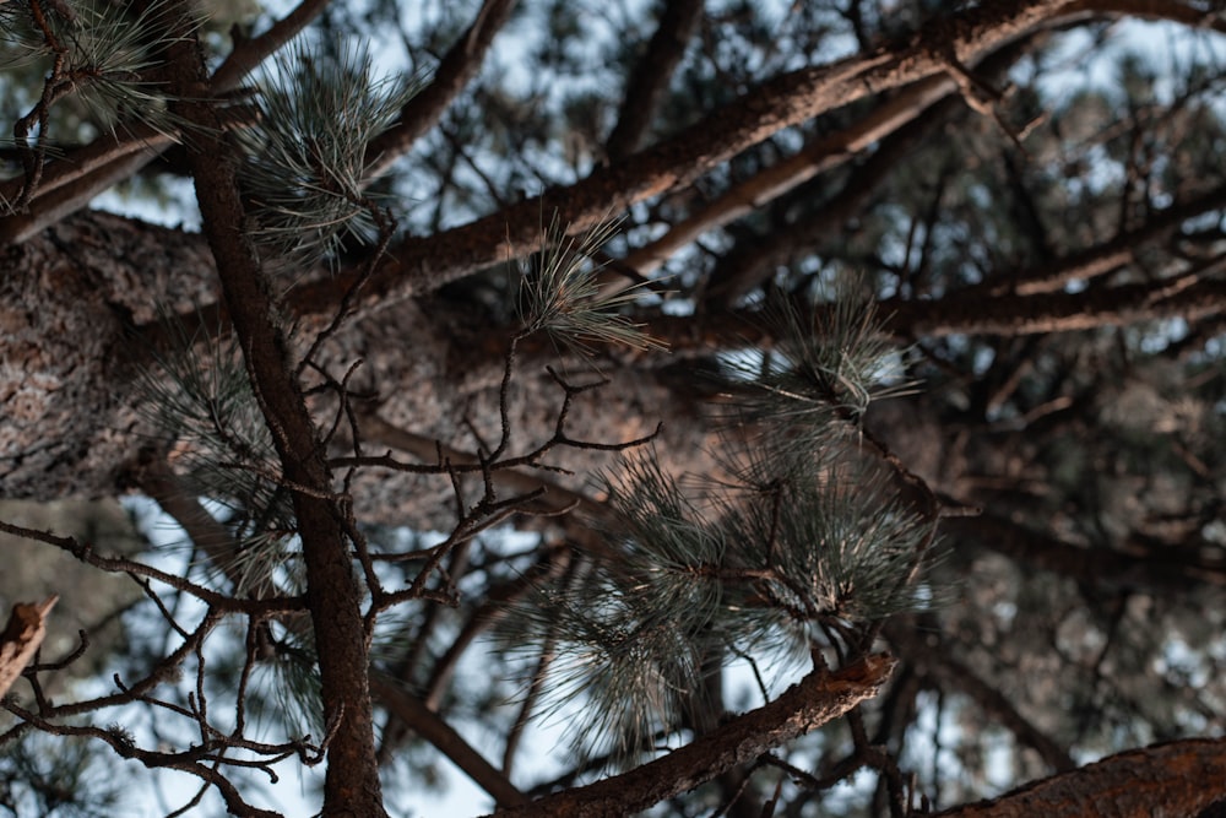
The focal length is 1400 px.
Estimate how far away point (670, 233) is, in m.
1.262
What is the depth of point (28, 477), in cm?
109.8
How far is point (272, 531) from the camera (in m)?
0.927
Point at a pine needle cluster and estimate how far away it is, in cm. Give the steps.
Pixel: (739, 542)
Endpoints: (578, 737), (890, 351)
Apparent size = sqrt((890 - 578)^2 + (737 - 351)^2) = 496 px
True size ≈ 34.0 cm
Depth = focal length * true size / apparent size = 1400 * 34.0 / 496 = 96.0 cm
